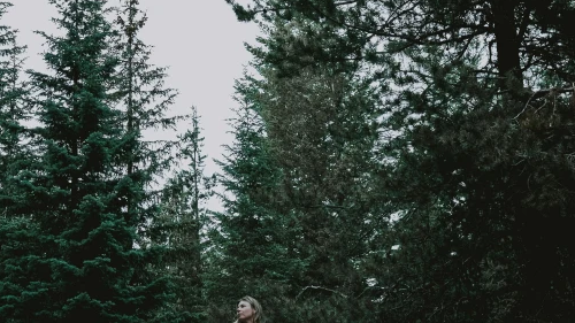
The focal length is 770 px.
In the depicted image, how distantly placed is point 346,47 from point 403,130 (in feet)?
4.46

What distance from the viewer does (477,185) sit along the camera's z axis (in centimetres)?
808

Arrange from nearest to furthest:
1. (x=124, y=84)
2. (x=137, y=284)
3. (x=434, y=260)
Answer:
(x=434, y=260), (x=137, y=284), (x=124, y=84)

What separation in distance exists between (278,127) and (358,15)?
16.6 m

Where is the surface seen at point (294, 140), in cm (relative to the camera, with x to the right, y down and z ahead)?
(24, -68, 2546)

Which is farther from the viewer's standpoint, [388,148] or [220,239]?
[220,239]

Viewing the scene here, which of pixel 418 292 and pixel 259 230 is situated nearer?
pixel 418 292

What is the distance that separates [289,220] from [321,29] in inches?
505

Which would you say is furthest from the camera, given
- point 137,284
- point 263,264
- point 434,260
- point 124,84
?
point 124,84

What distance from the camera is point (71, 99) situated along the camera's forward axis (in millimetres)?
19461

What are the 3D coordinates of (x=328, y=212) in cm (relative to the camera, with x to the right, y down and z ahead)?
(108, 134, 2029)

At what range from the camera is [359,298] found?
462 inches

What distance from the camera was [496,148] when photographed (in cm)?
728

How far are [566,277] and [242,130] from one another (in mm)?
18860

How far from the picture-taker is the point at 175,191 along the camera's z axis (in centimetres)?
2207

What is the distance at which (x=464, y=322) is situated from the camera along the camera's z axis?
9.69m

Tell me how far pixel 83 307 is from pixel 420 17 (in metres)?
10.7

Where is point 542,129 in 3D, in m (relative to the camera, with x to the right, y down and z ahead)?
(2.41, -0.30, 7.32)

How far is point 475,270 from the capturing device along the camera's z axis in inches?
361

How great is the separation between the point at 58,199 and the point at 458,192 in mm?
12922

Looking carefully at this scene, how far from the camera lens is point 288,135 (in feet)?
85.8

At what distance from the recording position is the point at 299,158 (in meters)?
24.8

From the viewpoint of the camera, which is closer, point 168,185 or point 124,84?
point 168,185
